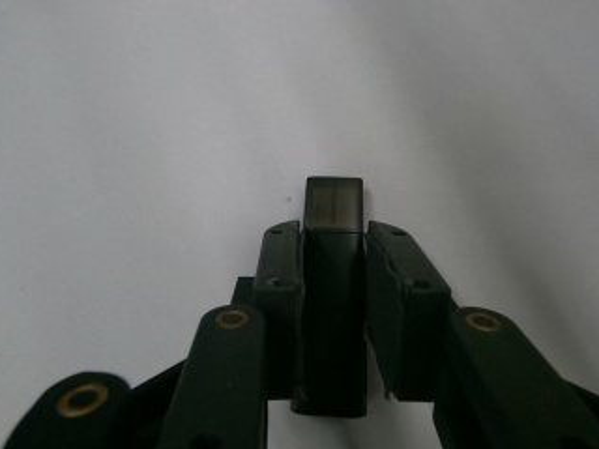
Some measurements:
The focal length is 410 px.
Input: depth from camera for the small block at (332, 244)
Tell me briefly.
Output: It's 9.0 cm away.
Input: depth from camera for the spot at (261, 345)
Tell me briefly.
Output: It's 6.2 cm away.
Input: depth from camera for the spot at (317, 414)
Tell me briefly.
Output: It's 8.6 cm away.
